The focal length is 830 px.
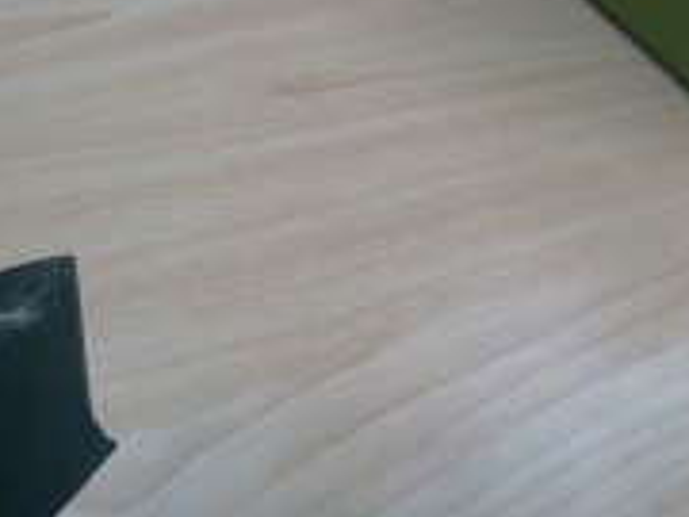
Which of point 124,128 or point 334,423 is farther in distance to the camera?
point 124,128

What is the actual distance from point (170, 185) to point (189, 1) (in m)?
0.084

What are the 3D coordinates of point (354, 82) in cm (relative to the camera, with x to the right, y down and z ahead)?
(0.3, -5.1, 24.3)

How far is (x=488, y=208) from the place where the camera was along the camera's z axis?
0.211m

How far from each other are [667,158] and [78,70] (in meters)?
0.167

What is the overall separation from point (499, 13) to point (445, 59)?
0.111ft

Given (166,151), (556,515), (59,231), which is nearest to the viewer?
(556,515)

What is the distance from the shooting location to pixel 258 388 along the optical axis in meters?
0.172

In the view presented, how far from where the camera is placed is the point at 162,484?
6.17 inches

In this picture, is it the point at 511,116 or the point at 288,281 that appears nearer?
the point at 288,281

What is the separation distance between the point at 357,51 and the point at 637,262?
0.350ft

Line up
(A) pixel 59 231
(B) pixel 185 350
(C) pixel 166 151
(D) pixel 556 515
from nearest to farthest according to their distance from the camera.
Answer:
(D) pixel 556 515 < (B) pixel 185 350 < (A) pixel 59 231 < (C) pixel 166 151

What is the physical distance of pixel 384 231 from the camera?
204mm

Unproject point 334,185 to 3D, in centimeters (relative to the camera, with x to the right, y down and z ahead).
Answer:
(-0.2, -1.8, 21.4)

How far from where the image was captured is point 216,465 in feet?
0.525

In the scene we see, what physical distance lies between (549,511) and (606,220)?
84 mm

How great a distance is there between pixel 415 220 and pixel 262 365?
5.7 centimetres

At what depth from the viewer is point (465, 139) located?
228 millimetres

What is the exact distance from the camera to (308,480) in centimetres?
15.9

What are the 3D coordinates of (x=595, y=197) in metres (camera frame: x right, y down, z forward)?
(0.066, -0.016, 0.216)

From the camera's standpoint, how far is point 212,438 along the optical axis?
164 mm

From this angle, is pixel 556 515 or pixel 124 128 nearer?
pixel 556 515

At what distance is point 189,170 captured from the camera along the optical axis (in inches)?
8.44
